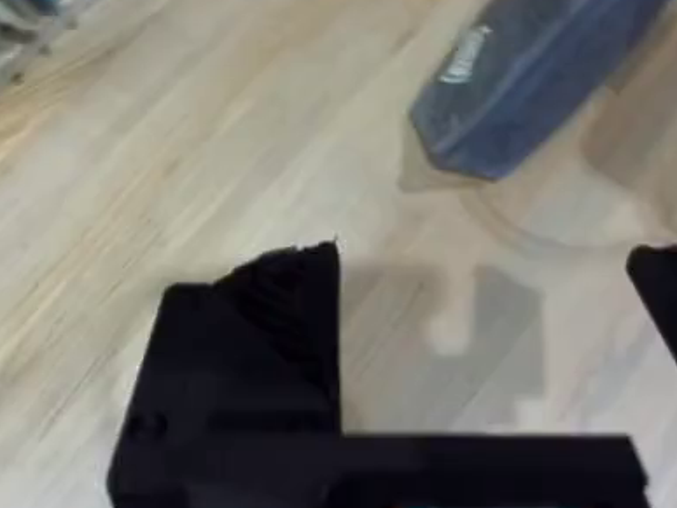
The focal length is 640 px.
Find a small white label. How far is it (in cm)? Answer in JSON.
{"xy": [460, 70], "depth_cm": 38.2}
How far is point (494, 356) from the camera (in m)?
0.395
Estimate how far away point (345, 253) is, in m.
0.401
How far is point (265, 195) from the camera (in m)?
0.406
